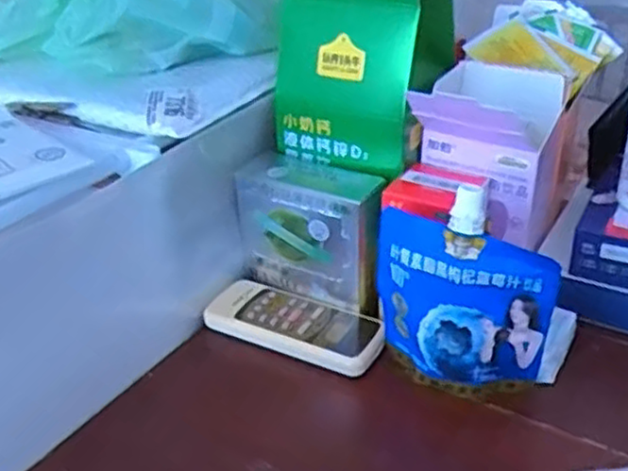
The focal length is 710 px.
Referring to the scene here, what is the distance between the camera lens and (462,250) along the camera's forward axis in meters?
0.426

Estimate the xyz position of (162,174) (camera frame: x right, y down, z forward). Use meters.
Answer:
(-0.100, -0.041, 0.471)

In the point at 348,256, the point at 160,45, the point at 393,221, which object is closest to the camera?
the point at 393,221

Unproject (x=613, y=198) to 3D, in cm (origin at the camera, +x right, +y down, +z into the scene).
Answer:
(23.0, -2.8, 54.3)

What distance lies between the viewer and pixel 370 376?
1.612 feet

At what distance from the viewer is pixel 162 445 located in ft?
1.449

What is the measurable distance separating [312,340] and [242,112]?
6.77 inches

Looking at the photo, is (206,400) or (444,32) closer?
(206,400)

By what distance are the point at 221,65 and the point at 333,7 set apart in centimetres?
12.9

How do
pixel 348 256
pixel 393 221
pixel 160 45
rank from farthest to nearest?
pixel 160 45 → pixel 348 256 → pixel 393 221

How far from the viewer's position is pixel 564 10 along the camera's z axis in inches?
22.73

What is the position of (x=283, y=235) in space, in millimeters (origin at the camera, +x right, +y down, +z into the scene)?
(-23, 0, 538)

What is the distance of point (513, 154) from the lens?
48.7cm

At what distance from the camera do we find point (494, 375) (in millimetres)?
456

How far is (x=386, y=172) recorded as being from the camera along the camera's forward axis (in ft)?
1.698

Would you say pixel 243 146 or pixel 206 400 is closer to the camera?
pixel 206 400

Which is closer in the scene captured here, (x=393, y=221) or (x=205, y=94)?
(x=393, y=221)

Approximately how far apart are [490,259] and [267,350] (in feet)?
0.544

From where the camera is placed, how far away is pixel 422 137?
1.701 feet

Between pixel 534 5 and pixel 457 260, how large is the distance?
0.899ft

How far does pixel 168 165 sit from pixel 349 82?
0.143 metres

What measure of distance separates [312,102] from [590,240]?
22.7 cm

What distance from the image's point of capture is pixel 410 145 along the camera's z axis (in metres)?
0.513
